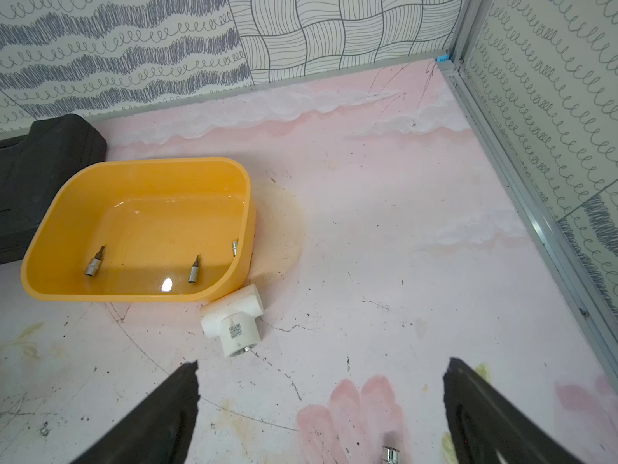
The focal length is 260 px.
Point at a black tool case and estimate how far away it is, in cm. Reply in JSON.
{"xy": [14, 194], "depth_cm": 32.4}
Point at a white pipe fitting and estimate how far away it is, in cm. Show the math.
Position in the image: (229, 315)
Endpoints: (224, 296), (248, 350)
Size in the image = sqrt((248 - 224)**2 + (350 - 296)**2) = 59 px
True size ~ 5.7 cm
Distance = focal length * true size / size in the image = 260 * 5.7 / 59 = 25.1 cm
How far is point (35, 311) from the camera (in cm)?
32.6
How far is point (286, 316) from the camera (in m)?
0.300
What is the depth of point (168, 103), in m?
0.483
